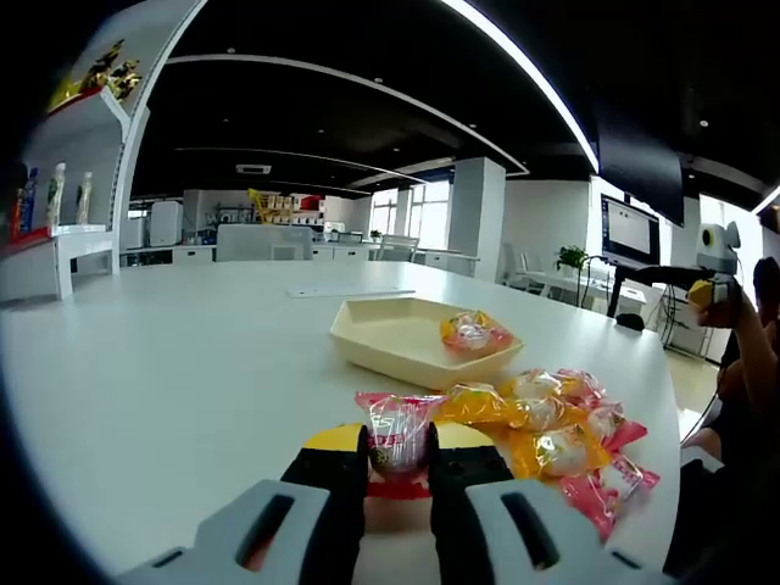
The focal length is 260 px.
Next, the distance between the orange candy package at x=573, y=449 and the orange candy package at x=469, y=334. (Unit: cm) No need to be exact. I'd say 17cm.
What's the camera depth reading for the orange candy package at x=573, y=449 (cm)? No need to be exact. 10cm, roughly.
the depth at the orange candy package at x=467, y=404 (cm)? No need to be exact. Depth: 15cm.
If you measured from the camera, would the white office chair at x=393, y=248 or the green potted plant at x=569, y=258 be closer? The nearer one is the green potted plant.
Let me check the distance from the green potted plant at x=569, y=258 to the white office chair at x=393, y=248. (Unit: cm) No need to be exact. About 199cm, straight-line.
